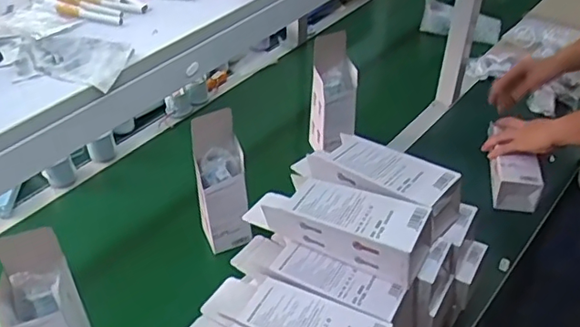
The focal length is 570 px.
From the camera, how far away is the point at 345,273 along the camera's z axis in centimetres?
67.7

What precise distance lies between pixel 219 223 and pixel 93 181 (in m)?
0.306

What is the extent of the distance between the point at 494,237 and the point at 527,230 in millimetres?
75

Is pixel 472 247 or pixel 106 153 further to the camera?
pixel 106 153

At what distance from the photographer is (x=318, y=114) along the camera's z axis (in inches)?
41.32

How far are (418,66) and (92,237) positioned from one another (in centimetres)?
77.6

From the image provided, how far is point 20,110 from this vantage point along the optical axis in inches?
19.53

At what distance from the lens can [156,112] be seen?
1.186 meters

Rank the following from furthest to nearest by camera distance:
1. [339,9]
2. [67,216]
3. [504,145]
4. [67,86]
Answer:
[339,9] > [67,216] > [504,145] > [67,86]

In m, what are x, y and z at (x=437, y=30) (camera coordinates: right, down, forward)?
(0.331, -0.298, 1.288)

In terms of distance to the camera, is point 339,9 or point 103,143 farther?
point 339,9

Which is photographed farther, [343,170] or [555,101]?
[555,101]

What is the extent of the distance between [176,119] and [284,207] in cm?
57.6

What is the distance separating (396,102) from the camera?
4.325ft

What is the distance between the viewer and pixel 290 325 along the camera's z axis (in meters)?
0.630

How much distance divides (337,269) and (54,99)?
1.203 ft

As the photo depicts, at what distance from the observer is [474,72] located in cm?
116.7

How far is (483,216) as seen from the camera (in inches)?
41.42

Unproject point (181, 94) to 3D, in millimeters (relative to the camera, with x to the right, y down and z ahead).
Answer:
(-220, -140, 1167)

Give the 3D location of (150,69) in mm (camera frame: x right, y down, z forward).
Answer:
(-140, -94, 574)

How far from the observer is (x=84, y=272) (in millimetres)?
1119

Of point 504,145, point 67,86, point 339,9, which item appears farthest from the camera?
point 339,9

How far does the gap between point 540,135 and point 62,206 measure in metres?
0.859
